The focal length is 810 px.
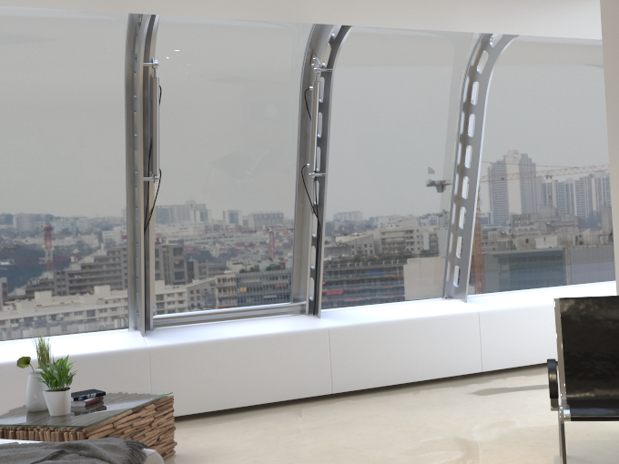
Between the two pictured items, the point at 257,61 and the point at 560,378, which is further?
the point at 257,61

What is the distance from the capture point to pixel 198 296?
23.1ft

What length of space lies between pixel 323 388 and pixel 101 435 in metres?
2.59

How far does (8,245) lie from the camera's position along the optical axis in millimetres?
6369

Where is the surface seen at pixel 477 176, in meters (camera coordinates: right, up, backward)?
(1.56, 0.52, -7.43)

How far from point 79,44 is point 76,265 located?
1743 mm

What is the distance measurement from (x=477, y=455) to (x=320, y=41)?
3480 millimetres

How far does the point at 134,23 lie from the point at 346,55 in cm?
181

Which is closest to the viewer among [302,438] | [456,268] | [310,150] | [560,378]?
[560,378]

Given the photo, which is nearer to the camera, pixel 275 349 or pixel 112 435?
pixel 112 435

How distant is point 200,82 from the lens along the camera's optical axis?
6579 millimetres

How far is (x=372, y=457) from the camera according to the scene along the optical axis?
5096mm

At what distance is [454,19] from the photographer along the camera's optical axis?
5.70 metres

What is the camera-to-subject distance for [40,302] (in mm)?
6572

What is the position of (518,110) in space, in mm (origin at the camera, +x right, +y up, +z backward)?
(2030, 1181, -7770)

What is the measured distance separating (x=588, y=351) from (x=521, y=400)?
187cm

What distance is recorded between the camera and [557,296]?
8054mm

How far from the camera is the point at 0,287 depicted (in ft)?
21.1

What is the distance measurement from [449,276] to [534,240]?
105 cm

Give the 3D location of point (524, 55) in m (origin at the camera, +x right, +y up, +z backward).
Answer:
(2.02, 1.66, -7.50)

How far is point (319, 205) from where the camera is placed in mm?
6996

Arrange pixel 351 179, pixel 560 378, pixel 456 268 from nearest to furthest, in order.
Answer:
pixel 560 378 < pixel 351 179 < pixel 456 268

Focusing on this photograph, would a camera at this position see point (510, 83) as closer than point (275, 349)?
No
